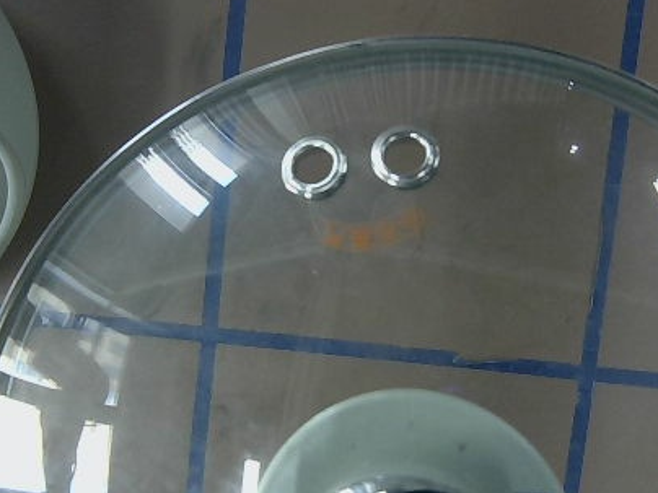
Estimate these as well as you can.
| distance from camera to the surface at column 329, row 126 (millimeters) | 215 |
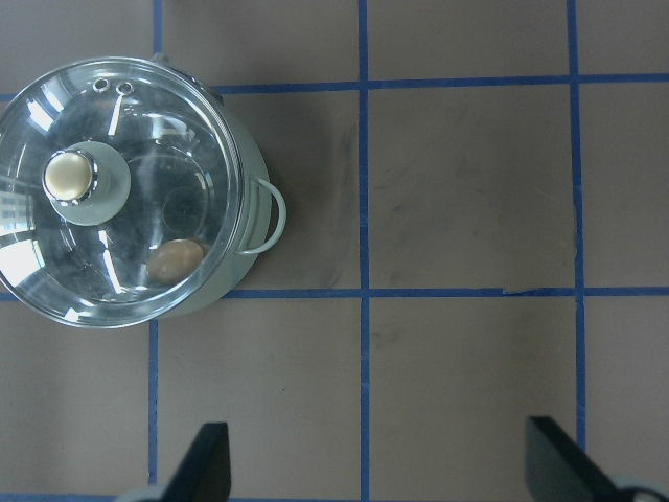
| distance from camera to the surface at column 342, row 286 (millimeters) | 547 |
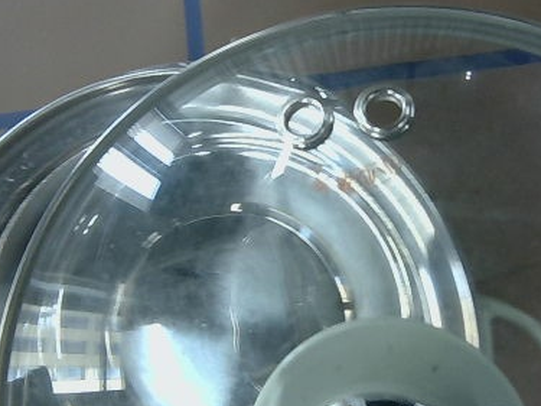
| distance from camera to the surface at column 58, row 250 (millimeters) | 230 |
